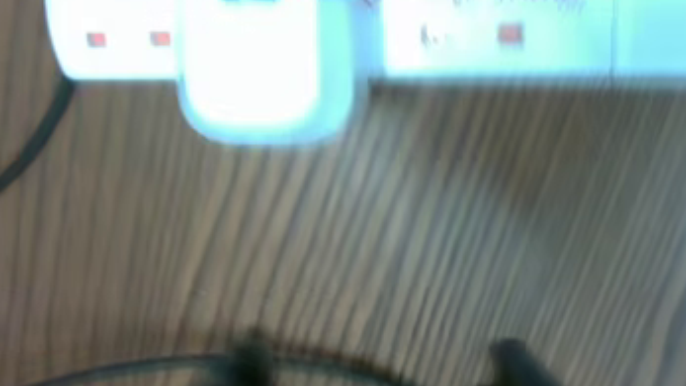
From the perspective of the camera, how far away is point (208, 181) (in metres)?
0.24

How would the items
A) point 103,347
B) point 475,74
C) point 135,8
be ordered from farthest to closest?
point 103,347 → point 135,8 → point 475,74

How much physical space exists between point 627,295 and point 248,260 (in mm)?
135

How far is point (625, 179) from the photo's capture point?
0.21 meters

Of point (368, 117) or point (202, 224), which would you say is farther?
point (202, 224)

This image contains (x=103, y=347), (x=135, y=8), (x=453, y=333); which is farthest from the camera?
(x=103, y=347)

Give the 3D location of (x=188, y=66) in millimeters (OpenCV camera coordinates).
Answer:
(-42, -35, 178)

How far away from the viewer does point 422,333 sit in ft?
0.78

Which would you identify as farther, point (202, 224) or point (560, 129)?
point (202, 224)

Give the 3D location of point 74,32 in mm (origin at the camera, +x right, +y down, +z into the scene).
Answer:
(-87, -52, 211)

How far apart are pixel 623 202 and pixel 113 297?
19.2 cm

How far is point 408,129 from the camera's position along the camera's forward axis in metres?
0.22

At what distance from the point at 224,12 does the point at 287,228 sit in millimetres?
94

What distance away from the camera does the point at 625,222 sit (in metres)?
0.21

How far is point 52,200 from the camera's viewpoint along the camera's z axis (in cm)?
25.5

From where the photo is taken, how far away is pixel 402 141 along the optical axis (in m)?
0.22

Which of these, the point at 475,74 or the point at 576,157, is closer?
the point at 475,74

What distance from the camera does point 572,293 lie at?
8.69 inches

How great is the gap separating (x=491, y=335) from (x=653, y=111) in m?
0.10

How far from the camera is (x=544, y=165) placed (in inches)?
8.33

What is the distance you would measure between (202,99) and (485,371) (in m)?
0.14

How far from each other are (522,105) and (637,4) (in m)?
0.05

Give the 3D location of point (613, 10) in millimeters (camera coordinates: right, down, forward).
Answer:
(75, -50, 167)
